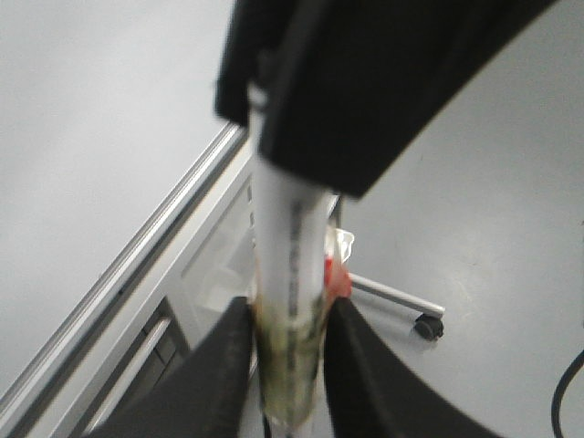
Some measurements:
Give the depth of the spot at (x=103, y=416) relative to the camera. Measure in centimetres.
32.9 centimetres
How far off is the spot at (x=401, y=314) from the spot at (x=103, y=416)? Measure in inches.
38.1 inches
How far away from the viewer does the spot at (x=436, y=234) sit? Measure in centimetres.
134.9 centimetres
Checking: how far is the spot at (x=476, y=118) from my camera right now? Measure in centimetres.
167.8 centimetres
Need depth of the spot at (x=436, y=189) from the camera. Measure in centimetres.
146.1 centimetres
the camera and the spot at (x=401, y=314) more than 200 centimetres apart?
No
